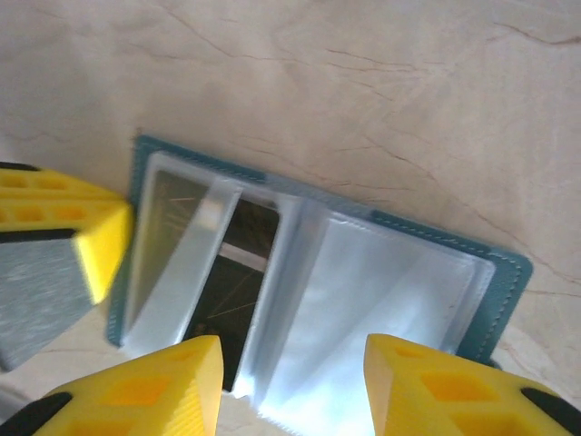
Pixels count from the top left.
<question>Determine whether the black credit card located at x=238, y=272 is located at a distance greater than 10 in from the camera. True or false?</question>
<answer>False</answer>
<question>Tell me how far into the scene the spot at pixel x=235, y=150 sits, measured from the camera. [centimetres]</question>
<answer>I'd estimate 14.2 cm.</answer>
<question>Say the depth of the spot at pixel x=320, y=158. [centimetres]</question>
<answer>It's about 13.4 cm away.</answer>
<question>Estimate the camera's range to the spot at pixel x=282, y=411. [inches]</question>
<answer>Its depth is about 5.9 in.</answer>
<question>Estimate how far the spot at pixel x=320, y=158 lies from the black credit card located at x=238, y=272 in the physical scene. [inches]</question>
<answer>Roughly 2.2 in.</answer>
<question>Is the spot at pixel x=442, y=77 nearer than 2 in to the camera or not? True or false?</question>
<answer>False</answer>
